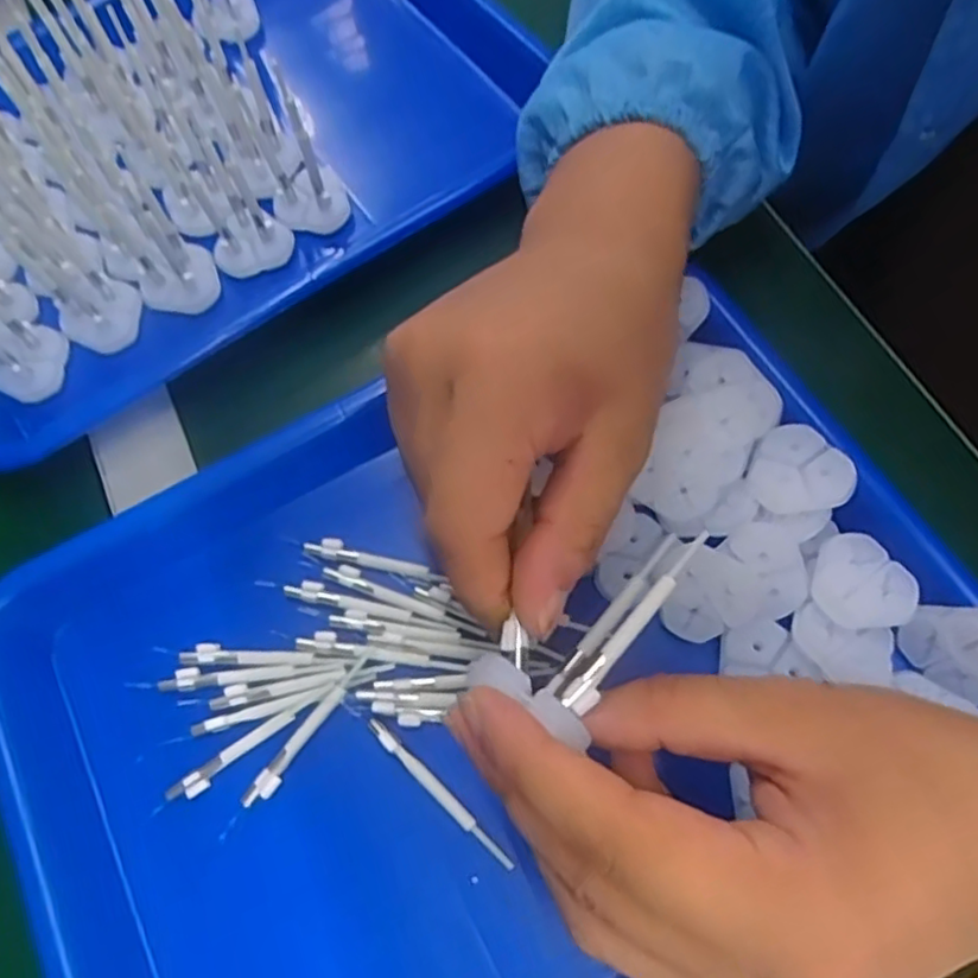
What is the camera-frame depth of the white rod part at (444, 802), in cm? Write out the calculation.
Opposite edges: (369, 720), (514, 868)
True span parallel to the image plane ~ 7.4 cm
Span in pixels = sqrt((514 - 369)**2 + (868 - 720)**2) = 207 px
Focal length ~ 740 px
Depth = focal length * true span / span in pixels = 740 * 7.4 / 207 = 26.5 cm
